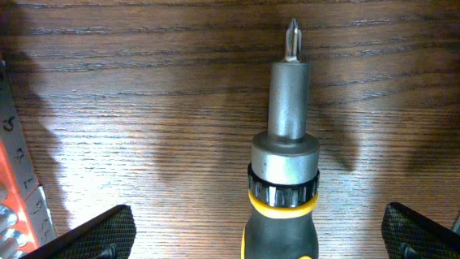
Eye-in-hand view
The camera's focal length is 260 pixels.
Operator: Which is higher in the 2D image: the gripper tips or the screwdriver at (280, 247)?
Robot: The gripper tips.
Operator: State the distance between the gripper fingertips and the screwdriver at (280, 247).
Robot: About 1.3 cm.
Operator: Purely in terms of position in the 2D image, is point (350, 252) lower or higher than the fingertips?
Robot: Lower.
